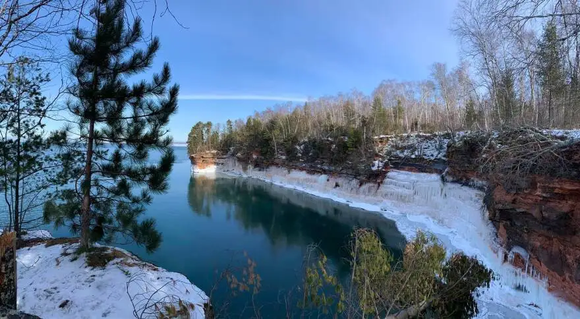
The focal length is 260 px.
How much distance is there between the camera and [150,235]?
5613 mm

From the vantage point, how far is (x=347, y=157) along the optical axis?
25.1m

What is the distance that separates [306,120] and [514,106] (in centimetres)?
2822

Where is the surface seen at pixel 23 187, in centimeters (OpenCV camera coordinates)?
(-708, 74, 702)

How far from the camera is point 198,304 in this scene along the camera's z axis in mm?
4836

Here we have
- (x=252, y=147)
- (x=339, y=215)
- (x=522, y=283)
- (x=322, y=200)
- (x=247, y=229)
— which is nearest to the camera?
(x=522, y=283)

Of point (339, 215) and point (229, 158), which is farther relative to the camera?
point (229, 158)

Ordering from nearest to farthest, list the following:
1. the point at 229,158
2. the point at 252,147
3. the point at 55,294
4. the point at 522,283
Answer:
the point at 55,294 → the point at 522,283 → the point at 252,147 → the point at 229,158

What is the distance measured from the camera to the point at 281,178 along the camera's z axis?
3372 centimetres

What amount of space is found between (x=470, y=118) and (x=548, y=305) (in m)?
19.1

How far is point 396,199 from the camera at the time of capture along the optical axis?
19781mm

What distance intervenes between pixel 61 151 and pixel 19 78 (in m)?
1.78

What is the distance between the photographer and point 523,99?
50.9ft

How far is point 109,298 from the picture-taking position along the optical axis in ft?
14.4

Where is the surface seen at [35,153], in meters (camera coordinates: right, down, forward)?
(-5.65, -0.14, 5.86)

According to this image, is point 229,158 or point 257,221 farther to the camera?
point 229,158

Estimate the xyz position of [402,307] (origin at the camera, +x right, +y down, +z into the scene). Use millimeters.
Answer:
(2175, 2864, 5117)

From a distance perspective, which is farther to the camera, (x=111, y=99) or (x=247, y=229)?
(x=247, y=229)

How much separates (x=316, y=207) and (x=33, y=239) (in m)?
17.3

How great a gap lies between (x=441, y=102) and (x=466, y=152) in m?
18.8

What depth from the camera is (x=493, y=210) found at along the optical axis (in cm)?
994

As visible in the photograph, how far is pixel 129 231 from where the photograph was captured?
5.61 m

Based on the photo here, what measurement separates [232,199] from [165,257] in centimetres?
1348
